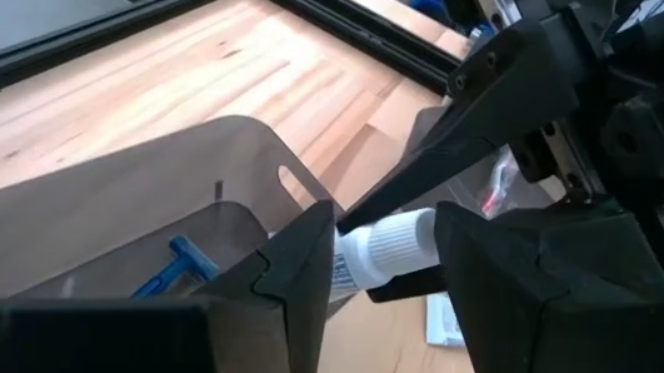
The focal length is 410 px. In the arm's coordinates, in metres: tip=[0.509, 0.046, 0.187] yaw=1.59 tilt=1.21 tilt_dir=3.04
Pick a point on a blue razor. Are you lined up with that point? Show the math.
Blue razor: at (181, 269)
Where the gripper would land if lowered straight down: (380, 235)
Offset right in the image: about -0.068 m
Offset up in the image: about 0.069 m (measured parallel to the ground, though from here the point appears below the landing spot)
Image right, in the arm's axes = (cos(yaw), sin(yaw)) = (cos(1.59), sin(1.59)) = (-0.019, 1.000)
Image up, in the arm's axes = (-sin(yaw), cos(yaw)) = (-1.000, -0.019)
Move = offset right * image right + offset up * image up = -0.068 * (-0.019, 1.000) + 0.069 * (-1.000, -0.019) = (-0.068, -0.069) m
Goal = tip + move = (0.509, 0.046) + (-0.068, -0.069) = (0.441, -0.023) m
Distance to move = sqrt((-0.068)^2 + (-0.069)^2) = 0.097 m
Lined up (within 0.02 m)? 0.097 >= 0.02, so no
